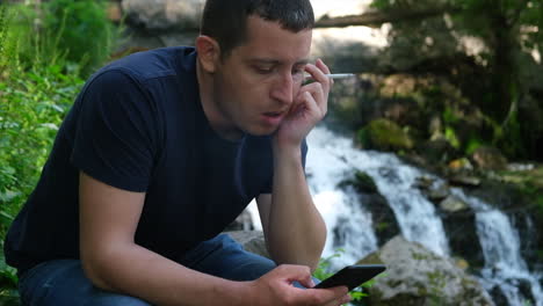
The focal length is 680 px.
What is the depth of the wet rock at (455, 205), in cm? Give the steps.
Edge pixels: (438, 205), (468, 205)
True span: about 36.6 cm
Span in the image = 468 - 438 = 30 px
Distance = focal length * true span / span in the image = 680 * 36.6 / 30 = 829.6 cm
